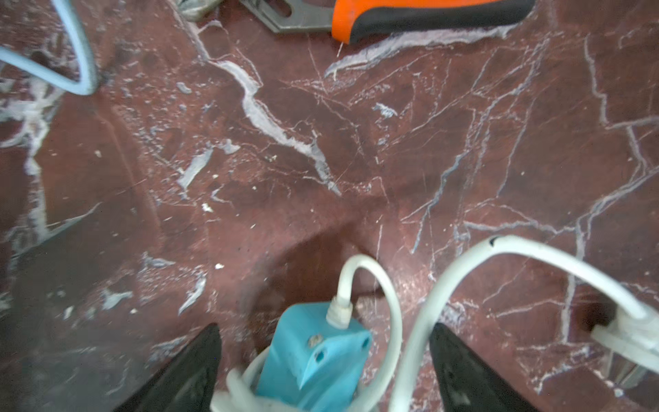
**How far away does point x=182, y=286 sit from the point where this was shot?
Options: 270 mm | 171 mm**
171 mm

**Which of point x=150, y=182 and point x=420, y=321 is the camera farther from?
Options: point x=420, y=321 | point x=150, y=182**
point x=150, y=182

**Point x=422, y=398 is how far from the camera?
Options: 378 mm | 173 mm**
173 mm

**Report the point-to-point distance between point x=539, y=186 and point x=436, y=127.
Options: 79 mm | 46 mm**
79 mm

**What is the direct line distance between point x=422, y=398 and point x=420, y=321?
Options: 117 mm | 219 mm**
117 mm

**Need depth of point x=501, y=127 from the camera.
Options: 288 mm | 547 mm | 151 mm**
151 mm

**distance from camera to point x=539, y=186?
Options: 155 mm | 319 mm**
155 mm

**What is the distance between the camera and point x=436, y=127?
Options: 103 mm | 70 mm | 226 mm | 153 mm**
153 mm

